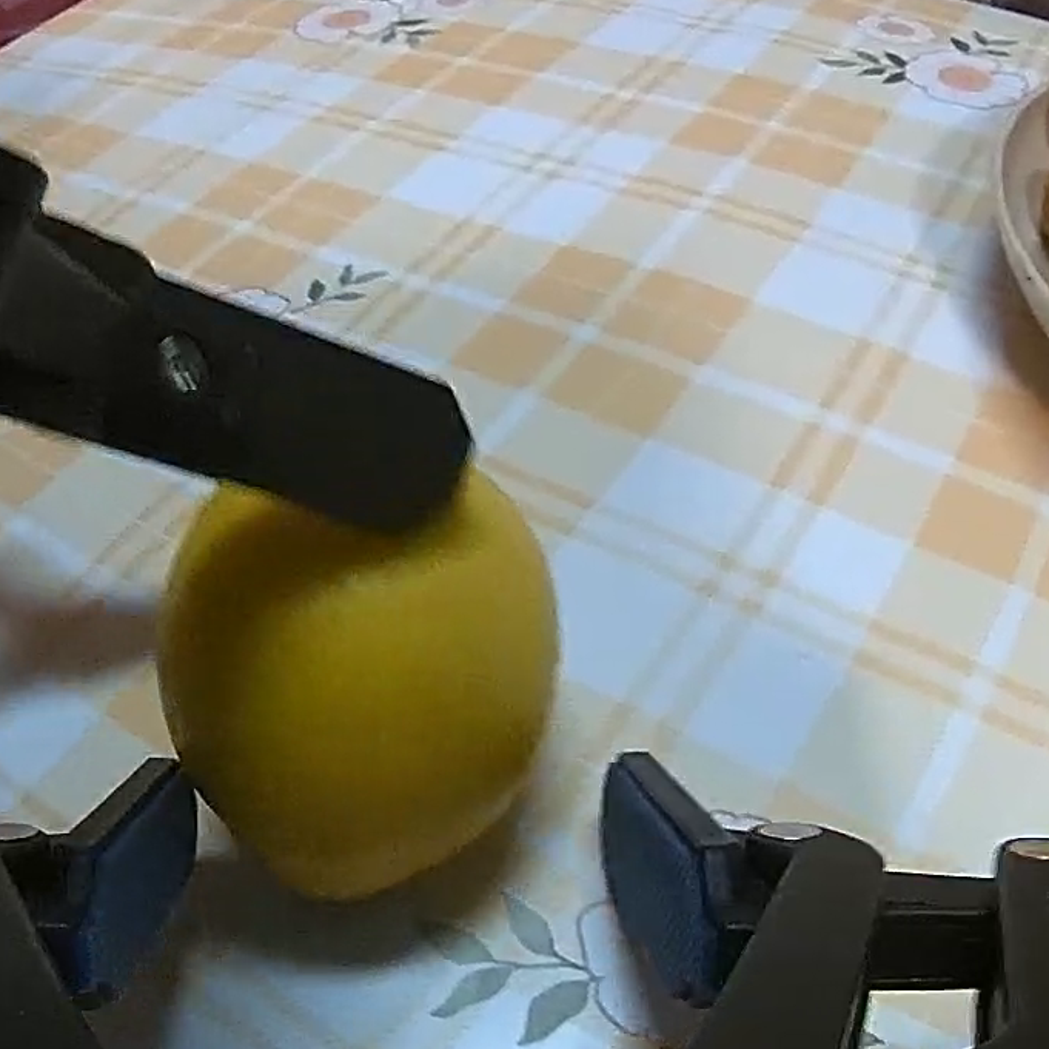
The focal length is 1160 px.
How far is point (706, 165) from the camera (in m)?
0.284
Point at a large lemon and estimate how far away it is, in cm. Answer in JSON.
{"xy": [353, 686], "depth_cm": 11.9}
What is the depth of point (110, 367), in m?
0.101
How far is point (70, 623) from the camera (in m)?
0.214
